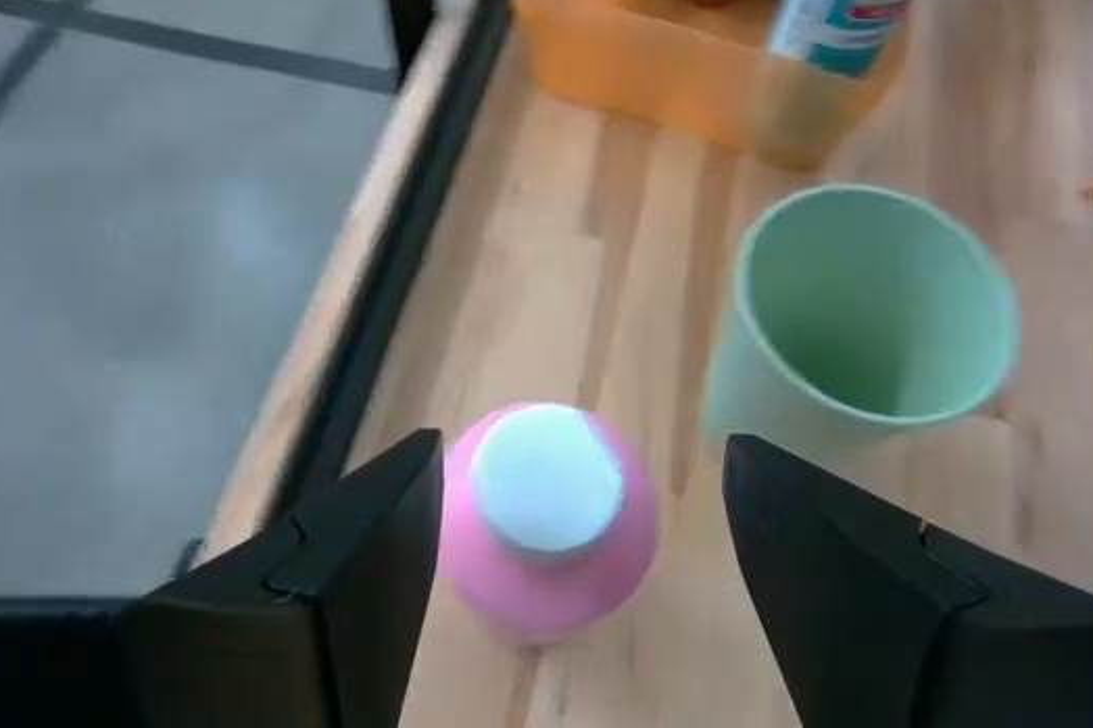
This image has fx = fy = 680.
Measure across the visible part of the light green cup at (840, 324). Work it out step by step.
Actual size ≈ 8.0 cm
Edges: (733, 297), (1010, 368)
Size in the image = √((1010 - 733)² + (368 - 297)²) = 286 px
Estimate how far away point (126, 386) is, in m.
1.20
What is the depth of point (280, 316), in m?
1.27
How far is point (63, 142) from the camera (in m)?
1.44
